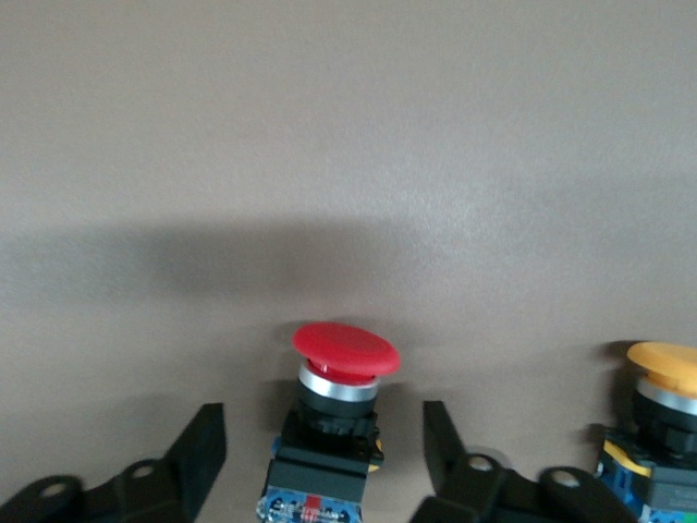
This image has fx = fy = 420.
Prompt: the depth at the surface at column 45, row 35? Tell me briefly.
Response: Close to 15.6 centimetres.

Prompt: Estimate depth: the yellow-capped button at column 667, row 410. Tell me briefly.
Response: Roughly 14.7 centimetres.

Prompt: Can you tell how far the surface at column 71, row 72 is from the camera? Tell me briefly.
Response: Close to 15.7 centimetres.

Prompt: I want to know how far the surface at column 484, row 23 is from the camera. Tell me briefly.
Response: Around 16.1 centimetres.

